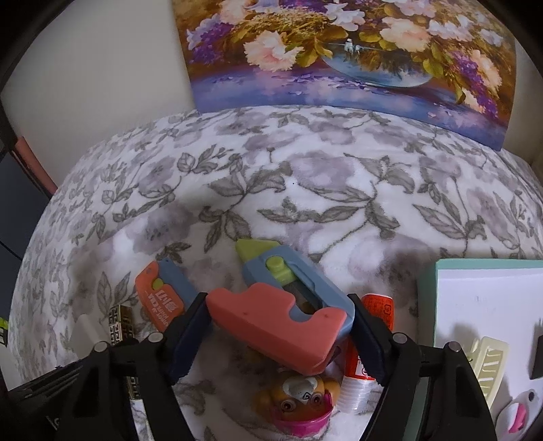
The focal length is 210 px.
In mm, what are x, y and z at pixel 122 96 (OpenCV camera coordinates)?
(-374, -348, 315)

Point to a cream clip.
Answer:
[489, 363]

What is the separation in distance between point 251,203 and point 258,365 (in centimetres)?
13.2

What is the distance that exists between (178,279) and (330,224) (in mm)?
124

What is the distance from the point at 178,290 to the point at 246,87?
1.029ft

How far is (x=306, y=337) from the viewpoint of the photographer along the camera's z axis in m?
0.08

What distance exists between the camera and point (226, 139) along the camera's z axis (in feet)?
0.81

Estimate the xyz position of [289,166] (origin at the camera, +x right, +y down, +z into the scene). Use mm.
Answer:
(14, -68, 185)

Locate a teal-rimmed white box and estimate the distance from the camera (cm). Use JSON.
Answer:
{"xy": [427, 281], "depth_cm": 10.5}

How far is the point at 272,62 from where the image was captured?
229 millimetres

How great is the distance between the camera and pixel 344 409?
0.286 ft

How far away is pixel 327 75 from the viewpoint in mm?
229

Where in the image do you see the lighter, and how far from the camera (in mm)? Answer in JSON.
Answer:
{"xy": [120, 321], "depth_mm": 127}

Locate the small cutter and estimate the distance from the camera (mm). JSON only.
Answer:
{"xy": [163, 299], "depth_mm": 127}

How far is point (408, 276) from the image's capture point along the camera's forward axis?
13.0 centimetres

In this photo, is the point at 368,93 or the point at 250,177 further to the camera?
the point at 368,93

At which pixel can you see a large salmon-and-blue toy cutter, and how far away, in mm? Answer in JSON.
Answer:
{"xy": [281, 305], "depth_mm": 94}

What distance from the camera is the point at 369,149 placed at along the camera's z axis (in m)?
0.20

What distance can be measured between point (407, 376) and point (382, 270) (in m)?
0.10

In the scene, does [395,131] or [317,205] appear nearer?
[317,205]

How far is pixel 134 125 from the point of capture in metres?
0.38

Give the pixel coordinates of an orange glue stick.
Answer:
(359, 366)
